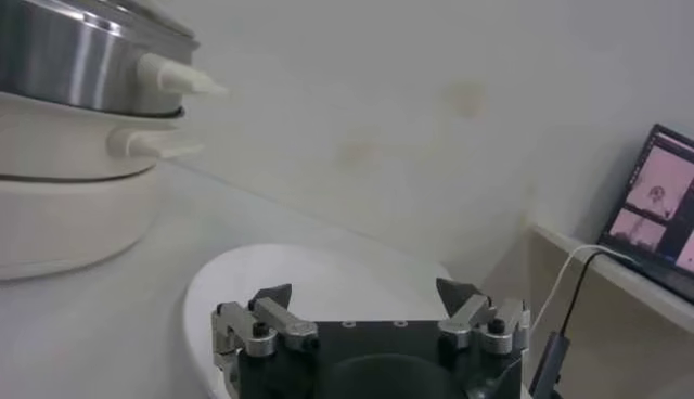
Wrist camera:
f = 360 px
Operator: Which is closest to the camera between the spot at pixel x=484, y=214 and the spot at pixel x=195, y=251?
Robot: spot at pixel x=195, y=251
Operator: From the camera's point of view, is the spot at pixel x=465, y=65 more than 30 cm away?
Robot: yes
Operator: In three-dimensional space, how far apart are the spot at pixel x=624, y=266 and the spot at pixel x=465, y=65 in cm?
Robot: 44.6
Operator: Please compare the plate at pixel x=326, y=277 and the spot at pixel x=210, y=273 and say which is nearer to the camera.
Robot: spot at pixel x=210, y=273
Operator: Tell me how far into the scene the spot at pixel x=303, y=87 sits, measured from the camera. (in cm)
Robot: 64.6
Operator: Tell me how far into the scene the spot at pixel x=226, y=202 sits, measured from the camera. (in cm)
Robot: 59.8
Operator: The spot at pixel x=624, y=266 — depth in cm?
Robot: 60.7
